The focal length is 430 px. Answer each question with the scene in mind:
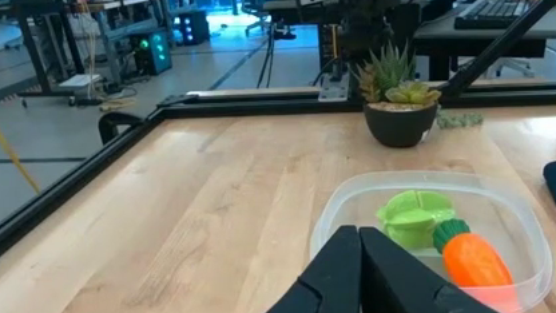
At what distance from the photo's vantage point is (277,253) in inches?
15.62

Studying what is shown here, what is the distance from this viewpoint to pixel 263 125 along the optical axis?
72.5cm

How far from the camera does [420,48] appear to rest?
1054 mm

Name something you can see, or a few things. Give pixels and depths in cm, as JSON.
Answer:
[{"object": "carrot", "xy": [477, 261], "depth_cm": 28.6}, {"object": "tupperware", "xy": [520, 230], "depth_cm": 33.3}]

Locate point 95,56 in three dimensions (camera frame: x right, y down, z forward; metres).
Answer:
(-1.864, -1.020, 4.700)

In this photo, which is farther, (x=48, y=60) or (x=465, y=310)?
(x=48, y=60)

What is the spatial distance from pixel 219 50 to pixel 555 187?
5190 mm

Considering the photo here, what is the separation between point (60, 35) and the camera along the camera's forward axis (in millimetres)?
4668

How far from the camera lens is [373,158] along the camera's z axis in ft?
1.846

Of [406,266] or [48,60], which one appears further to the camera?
[48,60]

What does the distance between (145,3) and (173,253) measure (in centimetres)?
495.8

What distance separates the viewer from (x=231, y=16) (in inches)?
203.14

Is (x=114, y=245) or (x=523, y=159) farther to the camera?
(x=523, y=159)

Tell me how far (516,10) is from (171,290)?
1058 millimetres

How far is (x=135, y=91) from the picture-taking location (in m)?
4.247

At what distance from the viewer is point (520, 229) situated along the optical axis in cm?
33.3

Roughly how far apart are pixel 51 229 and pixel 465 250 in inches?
16.65

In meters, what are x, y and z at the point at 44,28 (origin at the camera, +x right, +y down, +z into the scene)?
(-2.286, -1.254, 4.556)
